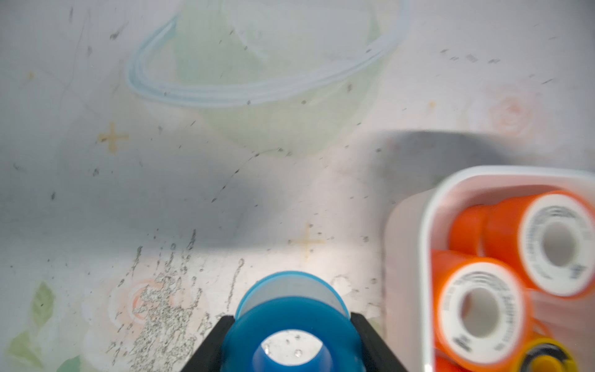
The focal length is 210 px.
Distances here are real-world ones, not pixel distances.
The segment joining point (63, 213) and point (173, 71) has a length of 14 cm.
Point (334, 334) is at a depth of 8 cm.
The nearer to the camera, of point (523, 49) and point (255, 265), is point (255, 265).
